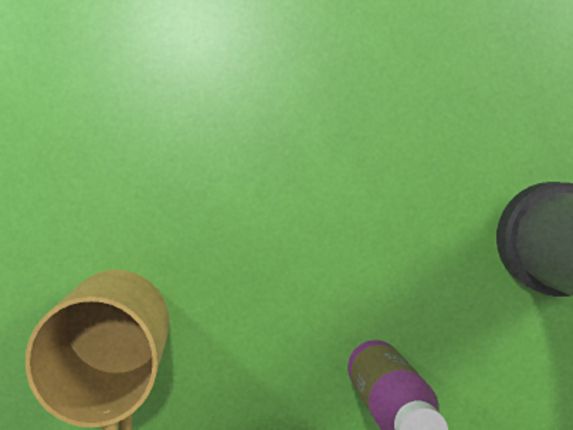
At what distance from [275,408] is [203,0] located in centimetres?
33.3

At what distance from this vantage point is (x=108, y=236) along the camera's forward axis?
52.7 cm

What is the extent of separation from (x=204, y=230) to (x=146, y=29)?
0.17 meters

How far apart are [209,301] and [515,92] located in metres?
0.30

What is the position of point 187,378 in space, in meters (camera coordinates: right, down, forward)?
(-0.080, 0.132, 0.543)

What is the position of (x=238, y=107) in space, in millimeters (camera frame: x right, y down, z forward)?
(-38, -86, 529)

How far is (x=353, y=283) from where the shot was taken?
1.803 feet

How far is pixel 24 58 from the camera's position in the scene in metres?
0.51

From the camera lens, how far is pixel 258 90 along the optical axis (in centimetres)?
52.9

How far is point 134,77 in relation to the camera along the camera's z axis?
0.52 meters

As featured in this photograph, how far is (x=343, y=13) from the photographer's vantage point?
53.1cm

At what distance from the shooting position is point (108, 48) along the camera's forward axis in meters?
0.51

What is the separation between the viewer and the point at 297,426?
0.56m
